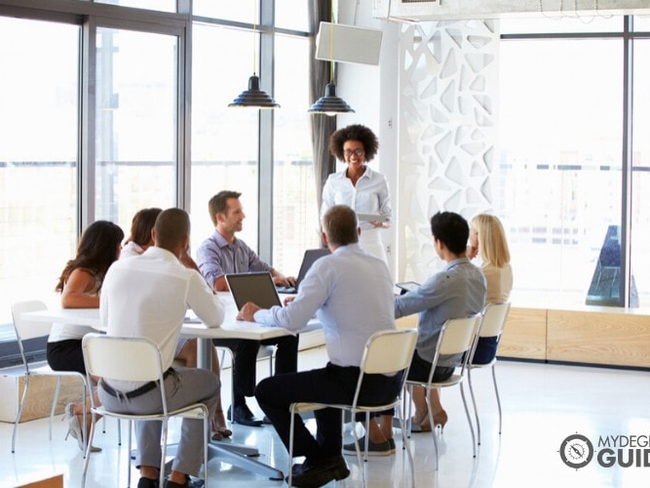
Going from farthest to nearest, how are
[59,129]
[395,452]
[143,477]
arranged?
1. [59,129]
2. [395,452]
3. [143,477]

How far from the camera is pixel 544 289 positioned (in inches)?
368

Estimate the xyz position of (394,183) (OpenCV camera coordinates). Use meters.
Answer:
(0.60, -0.52, 8.88)

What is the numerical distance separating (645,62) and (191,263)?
504 cm

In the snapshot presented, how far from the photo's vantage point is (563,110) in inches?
361

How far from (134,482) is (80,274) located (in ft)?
3.52

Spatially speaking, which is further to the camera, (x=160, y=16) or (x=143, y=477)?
(x=160, y=16)

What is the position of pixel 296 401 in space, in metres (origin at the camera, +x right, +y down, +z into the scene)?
(-0.13, 0.71, 4.66)

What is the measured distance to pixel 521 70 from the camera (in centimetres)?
923

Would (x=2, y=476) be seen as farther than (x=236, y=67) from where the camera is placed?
No

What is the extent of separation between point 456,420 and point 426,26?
12.5 feet

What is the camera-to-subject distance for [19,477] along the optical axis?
195 inches

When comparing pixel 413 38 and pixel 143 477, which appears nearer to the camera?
pixel 143 477

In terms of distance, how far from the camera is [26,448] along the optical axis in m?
5.51

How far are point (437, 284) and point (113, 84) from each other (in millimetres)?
2897

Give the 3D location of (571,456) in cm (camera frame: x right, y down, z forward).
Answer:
(132, 113, 549)

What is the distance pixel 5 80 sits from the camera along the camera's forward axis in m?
6.24

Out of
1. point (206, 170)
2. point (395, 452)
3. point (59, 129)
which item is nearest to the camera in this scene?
point (395, 452)

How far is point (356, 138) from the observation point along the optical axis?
7.34 metres

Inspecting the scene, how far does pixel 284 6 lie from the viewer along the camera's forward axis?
8.43 metres

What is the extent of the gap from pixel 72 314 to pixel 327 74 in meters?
4.35

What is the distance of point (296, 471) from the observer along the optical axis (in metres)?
4.95

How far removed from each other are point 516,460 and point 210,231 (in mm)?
3360
